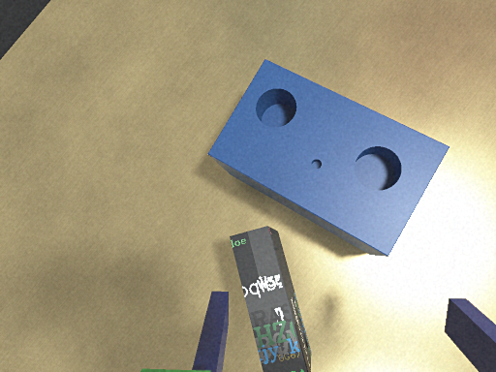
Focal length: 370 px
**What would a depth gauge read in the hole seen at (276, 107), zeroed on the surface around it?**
2.3cm

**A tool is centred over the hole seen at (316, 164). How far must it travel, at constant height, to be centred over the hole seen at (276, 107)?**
4.0cm

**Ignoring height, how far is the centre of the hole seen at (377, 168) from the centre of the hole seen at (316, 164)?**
3.2cm

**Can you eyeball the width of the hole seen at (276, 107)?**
2.3cm

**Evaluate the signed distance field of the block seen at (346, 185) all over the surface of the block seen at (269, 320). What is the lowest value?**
1.8cm

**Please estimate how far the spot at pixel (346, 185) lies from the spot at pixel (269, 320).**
8.1cm

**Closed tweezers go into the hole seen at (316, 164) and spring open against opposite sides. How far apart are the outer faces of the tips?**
0.6cm

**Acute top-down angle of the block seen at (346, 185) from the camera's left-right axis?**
31 deg

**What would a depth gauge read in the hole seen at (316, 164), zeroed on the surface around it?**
0.5cm

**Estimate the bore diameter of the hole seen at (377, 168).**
2.4cm

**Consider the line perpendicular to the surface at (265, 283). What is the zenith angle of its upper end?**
0 deg

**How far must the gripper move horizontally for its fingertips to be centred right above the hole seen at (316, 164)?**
6.6cm

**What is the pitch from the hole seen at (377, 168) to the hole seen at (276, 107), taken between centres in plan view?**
6.4cm

